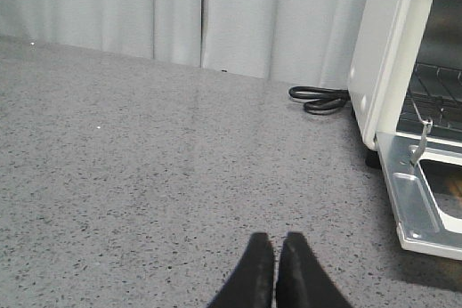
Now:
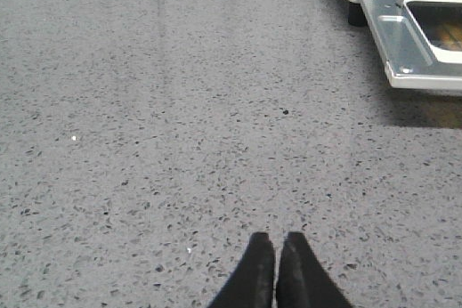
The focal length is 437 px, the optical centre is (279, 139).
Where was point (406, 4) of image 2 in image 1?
[419, 162]
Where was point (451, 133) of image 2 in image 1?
[453, 297]
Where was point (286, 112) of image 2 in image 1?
hidden
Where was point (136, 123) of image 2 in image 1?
[170, 246]
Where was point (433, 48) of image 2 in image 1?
[440, 213]
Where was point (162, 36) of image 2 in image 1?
[200, 157]
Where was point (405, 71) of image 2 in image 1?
[414, 236]
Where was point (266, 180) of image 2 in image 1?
out of view
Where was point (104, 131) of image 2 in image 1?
[142, 251]
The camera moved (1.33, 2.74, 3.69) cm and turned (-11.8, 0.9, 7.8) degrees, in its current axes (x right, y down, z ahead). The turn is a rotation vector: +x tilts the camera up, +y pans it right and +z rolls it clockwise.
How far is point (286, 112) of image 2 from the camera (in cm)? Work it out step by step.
Same point in image 1: hidden, so can't triangulate
Depth by eye ≈ 26.3 cm
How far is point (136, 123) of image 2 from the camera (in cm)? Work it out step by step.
Same point in image 1: (170, 246)
Lens distortion: small
Corrected for the turn = (170, 246) rotated by (11.8, -0.9, -7.8) degrees = (175, 168)
Disparity in y = 168 − 123 = 45 px
Pixels from centre = 168 − 139 = 29 px
Depth = (focal length × move down − pixels from centre × move ahead) / disparity = (437 × 2.74 − 29 × 3.69) / 45 = (1197.38 − 107.01) / 45 = 1090.37 / 45 = 24.2 cm
